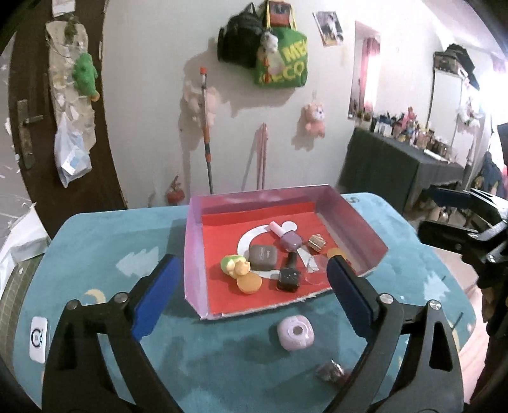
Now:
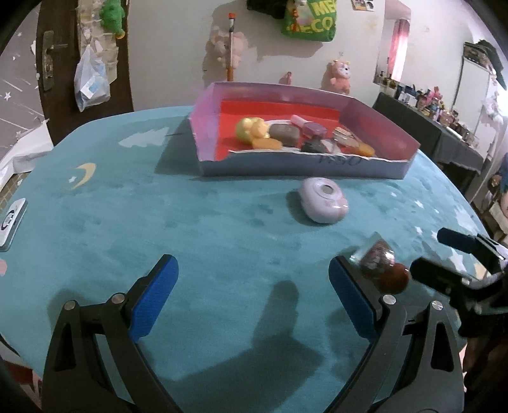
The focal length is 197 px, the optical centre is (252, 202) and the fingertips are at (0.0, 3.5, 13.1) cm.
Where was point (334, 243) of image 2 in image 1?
[304, 363]
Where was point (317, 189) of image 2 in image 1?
[290, 332]
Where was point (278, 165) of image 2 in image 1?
[260, 310]
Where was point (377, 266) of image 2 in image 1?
[330, 379]
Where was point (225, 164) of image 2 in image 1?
[219, 318]
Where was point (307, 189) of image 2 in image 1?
[283, 331]
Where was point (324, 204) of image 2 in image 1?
[295, 344]
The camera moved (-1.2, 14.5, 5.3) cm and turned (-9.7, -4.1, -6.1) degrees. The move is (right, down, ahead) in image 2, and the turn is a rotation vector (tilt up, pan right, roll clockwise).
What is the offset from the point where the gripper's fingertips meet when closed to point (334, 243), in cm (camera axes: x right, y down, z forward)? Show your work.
In image 1: (304, 363)
Lens distortion: too large to triangulate
Depth by eye ≈ 15.9 cm
Right of the camera ≈ 7.3 cm
Down from the camera ≈ 3.6 cm
From the fingertips = (right, down, depth) − fingertips = (7.3, 3.6, 15.9) − (0.0, 3.5, 13.1) = (7.3, 0.1, 2.8) cm
Is that point where the fingertips would close? no
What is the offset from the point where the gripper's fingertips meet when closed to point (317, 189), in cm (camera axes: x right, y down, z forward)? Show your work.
In image 1: (290, 332)
Lens distortion: too large to triangulate
Depth by eye ≈ 17.4 cm
Right of the camera ≈ 6.0 cm
Down from the camera ≈ -1.2 cm
From the fingertips = (right, down, depth) − fingertips = (6.0, -1.2, 17.4) − (0.0, 3.5, 13.1) = (6.0, -4.7, 4.3) cm
Is that point where the fingertips would close? no
